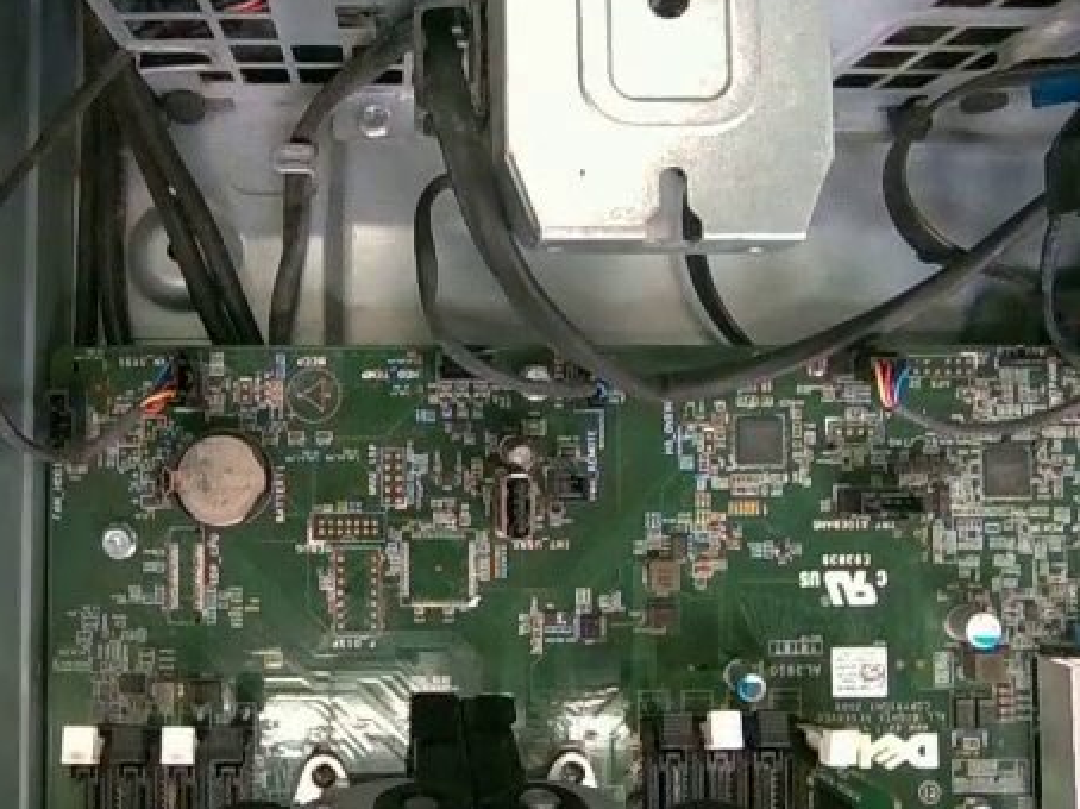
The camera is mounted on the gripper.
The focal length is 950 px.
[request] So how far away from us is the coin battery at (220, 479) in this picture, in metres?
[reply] The camera is 0.208 metres from the coin battery at (220, 479).
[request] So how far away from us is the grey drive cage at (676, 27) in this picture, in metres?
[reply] The camera is 0.137 metres from the grey drive cage at (676, 27).
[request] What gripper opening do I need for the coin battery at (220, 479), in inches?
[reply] Best guess: 0.8 inches.
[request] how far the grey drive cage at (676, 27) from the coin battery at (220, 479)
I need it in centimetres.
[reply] That's roughly 13.1 centimetres.
